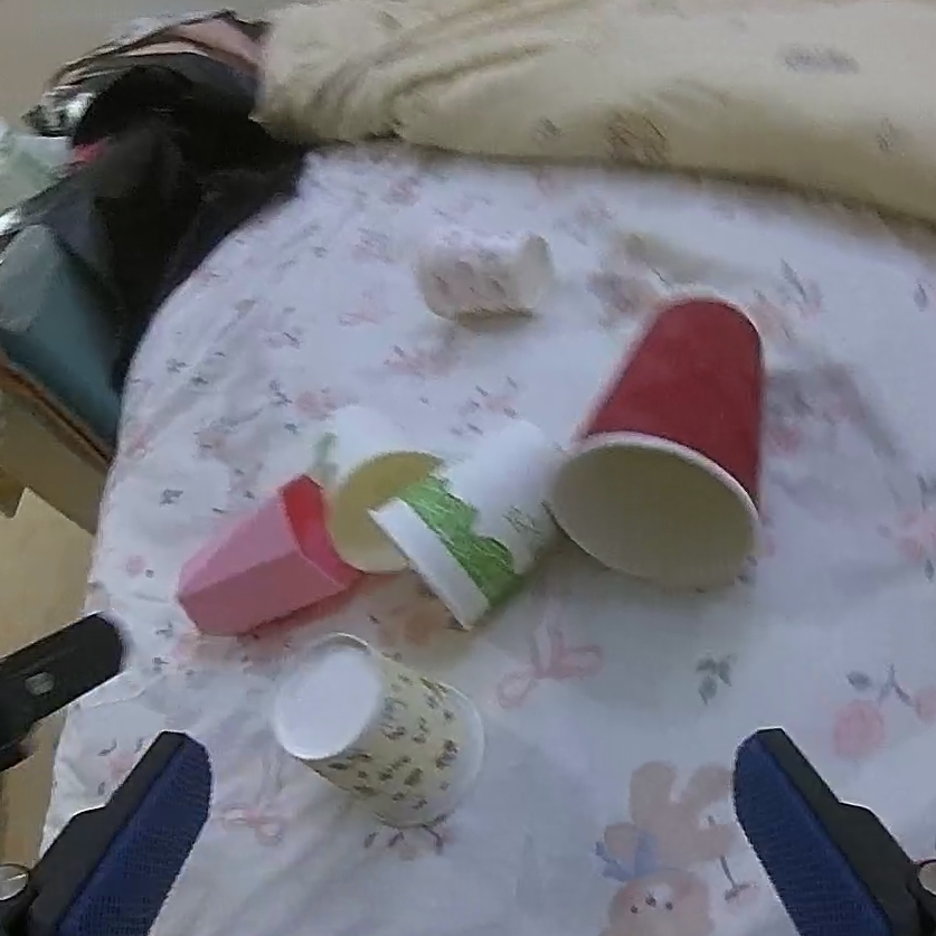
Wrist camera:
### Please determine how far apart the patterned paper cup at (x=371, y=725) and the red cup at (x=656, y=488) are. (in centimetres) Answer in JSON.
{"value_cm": 13.8}

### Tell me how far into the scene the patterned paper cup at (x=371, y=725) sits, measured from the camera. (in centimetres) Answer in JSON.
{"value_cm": 24.4}

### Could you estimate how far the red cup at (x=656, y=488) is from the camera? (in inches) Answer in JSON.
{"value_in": 10.0}

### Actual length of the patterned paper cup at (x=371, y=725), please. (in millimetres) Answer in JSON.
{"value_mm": 90}

